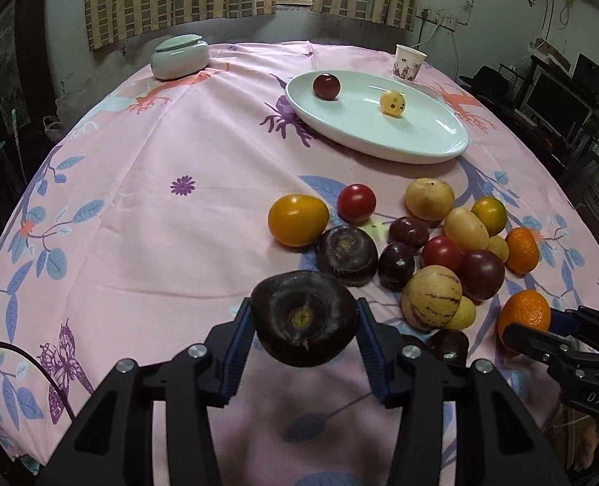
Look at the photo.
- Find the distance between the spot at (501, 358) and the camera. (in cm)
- roughly 12.9 cm
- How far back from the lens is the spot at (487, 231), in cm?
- roughly 17.5 cm
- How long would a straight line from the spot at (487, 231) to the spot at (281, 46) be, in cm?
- roughly 68.3 cm
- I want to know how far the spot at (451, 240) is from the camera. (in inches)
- roughly 6.4 in
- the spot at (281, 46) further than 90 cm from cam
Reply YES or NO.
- NO
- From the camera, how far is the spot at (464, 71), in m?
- roughly 0.960 m
